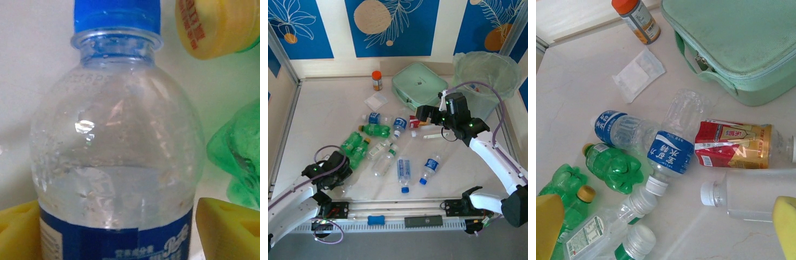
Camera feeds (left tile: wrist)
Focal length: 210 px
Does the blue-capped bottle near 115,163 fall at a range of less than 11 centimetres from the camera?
Yes.
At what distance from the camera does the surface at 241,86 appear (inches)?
The camera is 4.8 inches from the surface at 241,86.
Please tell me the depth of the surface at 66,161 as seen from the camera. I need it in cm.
Depth: 6.6 centimetres.
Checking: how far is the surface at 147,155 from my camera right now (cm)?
6.6 centimetres, roughly.
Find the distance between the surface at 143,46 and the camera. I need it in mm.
Its depth is about 78 millimetres.
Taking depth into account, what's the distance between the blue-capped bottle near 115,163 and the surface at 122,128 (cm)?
About 1.1 centimetres.
